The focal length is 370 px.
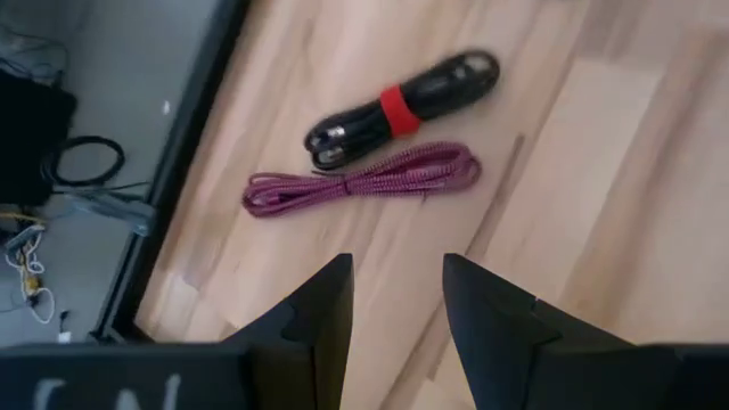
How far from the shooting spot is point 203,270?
0.981 ft

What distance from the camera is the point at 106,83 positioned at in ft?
5.837

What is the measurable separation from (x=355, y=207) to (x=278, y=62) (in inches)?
5.39

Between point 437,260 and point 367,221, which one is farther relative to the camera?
point 367,221

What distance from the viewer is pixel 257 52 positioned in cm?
30.0

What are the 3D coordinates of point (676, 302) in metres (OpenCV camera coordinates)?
(0.149, 0.045, 0.176)

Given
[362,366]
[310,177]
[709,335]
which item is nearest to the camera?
[709,335]

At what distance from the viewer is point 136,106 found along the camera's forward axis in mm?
1671

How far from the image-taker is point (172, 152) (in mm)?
307

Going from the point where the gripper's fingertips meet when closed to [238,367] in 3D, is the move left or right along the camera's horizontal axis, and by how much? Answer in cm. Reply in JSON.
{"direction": "left", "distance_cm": 2.2}

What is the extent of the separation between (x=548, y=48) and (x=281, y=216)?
20.4 centimetres

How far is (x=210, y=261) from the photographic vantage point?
297 millimetres

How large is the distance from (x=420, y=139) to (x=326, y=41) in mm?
110

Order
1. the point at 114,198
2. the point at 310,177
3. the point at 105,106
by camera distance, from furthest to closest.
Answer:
1. the point at 105,106
2. the point at 114,198
3. the point at 310,177

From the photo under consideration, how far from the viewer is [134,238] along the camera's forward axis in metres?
0.307

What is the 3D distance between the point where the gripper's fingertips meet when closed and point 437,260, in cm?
12.0

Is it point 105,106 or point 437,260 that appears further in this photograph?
point 105,106

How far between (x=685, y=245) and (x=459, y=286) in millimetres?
157

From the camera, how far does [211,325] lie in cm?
29.0

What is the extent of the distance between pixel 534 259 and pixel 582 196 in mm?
42

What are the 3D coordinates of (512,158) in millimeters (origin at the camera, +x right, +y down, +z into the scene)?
(84, -29, 213)

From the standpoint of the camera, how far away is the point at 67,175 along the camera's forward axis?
1691mm

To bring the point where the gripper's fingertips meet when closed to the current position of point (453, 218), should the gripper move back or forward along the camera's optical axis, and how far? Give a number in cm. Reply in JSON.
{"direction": "forward", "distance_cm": 11.3}

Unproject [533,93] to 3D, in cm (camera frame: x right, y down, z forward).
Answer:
(9.6, -6.6, 21.2)

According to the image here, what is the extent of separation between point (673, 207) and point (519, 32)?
12.7cm

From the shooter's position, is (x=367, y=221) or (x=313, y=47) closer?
(x=367, y=221)

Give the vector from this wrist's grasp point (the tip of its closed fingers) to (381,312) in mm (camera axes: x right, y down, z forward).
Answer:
(-2, 47, 126)
